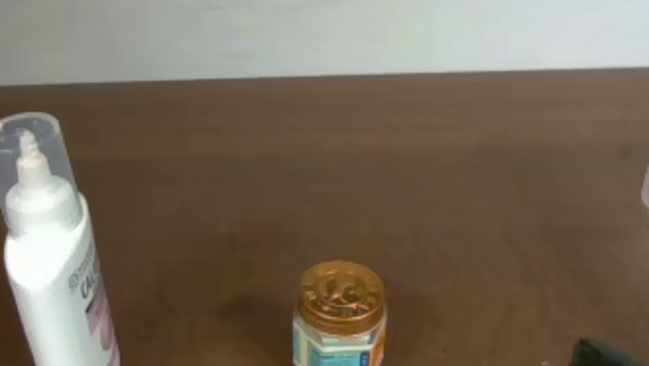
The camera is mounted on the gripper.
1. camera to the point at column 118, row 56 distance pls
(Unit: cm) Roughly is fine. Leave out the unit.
60
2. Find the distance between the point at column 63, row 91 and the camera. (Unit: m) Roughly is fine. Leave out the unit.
0.59
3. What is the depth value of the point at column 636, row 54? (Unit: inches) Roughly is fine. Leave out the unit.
25
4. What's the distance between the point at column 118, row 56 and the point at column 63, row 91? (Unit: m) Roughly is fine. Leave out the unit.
0.06
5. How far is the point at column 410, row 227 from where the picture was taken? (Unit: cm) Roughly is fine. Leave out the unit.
42
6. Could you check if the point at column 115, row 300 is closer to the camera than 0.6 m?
yes
